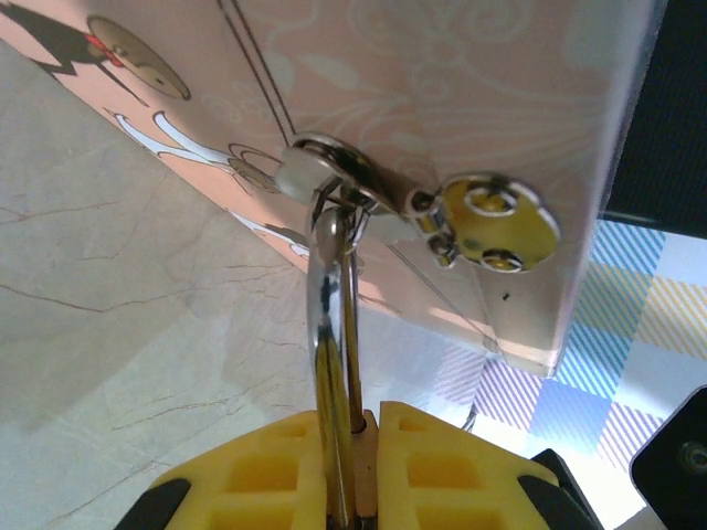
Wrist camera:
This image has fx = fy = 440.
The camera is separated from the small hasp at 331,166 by 50 mm.
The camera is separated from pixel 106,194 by 88 mm.
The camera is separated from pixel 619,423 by 578 mm.
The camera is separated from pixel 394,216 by 56 mm.
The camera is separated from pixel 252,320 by 139 mm.
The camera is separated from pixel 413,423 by 81 mm.
